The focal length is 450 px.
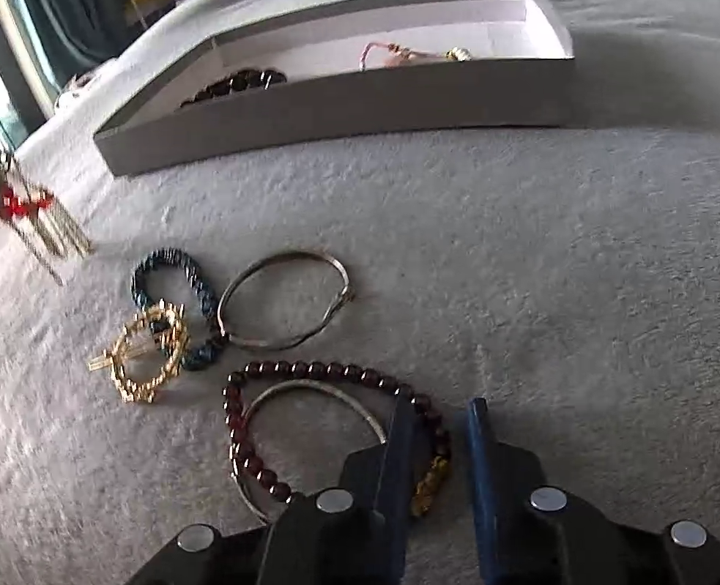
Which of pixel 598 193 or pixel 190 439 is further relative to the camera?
pixel 598 193

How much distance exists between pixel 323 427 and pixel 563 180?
136 millimetres

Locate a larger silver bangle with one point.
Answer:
(285, 299)

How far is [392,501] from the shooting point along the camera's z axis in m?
0.076

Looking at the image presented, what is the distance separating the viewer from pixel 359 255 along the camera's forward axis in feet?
0.550

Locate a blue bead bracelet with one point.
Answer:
(177, 295)

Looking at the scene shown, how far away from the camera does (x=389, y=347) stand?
0.138 metres

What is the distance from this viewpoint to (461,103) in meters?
0.198

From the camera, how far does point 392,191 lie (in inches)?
7.44

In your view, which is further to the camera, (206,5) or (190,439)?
(206,5)

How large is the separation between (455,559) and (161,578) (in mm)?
67

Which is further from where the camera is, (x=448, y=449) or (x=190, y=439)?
(x=190, y=439)

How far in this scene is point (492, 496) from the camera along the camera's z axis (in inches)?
2.93

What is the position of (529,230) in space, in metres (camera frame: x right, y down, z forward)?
(0.061, -0.023, 0.156)

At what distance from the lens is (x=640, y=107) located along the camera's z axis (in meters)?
0.200

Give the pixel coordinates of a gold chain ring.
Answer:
(148, 354)

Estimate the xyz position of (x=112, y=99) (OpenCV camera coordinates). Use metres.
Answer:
(-0.296, -0.221, 0.434)

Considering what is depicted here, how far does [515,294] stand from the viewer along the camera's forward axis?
0.139 meters

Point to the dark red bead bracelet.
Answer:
[310, 373]

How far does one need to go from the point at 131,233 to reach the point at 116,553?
16.7 centimetres

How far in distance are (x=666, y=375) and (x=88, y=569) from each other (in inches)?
7.46
